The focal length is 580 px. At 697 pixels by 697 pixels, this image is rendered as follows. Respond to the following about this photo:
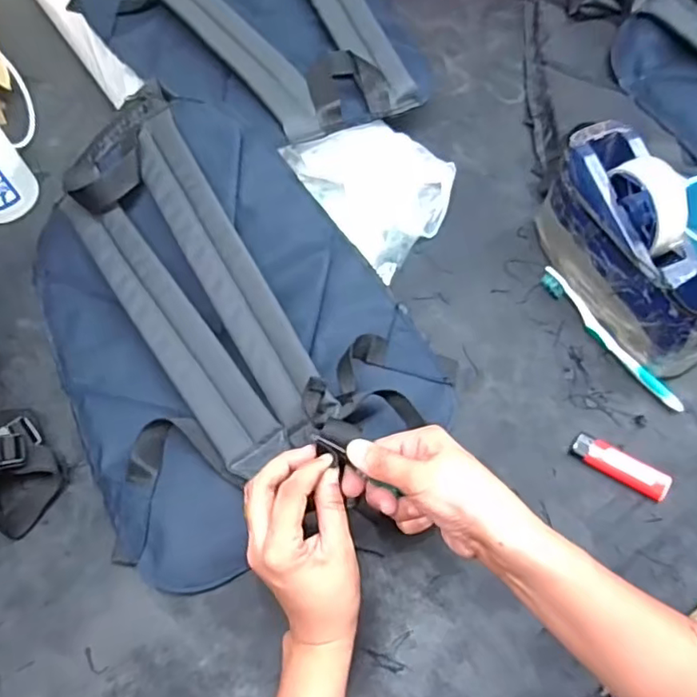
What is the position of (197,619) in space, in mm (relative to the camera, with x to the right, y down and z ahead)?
(-120, 217, 443)

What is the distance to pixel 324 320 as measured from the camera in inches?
22.16

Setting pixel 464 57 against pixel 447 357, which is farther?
pixel 464 57

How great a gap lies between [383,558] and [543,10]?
715 millimetres

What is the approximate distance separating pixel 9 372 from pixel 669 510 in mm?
613

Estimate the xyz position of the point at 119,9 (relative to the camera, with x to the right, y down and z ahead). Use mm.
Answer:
(-274, -399, 740)

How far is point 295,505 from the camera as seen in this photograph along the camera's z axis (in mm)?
353

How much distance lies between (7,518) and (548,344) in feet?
1.66

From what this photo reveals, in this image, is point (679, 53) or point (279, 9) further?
point (279, 9)

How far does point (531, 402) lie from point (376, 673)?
26.5 centimetres

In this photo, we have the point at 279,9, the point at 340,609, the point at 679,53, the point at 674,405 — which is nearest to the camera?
the point at 340,609

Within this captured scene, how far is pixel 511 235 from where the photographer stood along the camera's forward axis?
618 millimetres

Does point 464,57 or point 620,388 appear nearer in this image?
point 620,388

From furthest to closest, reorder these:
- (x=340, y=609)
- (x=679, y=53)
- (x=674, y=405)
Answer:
1. (x=679, y=53)
2. (x=674, y=405)
3. (x=340, y=609)

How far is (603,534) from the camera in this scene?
1.494 feet

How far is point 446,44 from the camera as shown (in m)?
0.78

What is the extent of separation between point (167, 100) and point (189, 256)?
0.577 ft

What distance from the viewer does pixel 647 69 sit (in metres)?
0.66

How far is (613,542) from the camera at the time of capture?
0.45 meters

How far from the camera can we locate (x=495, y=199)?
63.8 cm

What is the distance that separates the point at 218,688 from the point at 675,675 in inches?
12.33

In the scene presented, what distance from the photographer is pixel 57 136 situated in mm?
731

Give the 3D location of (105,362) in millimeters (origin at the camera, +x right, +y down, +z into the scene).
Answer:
(-231, 17, 556)
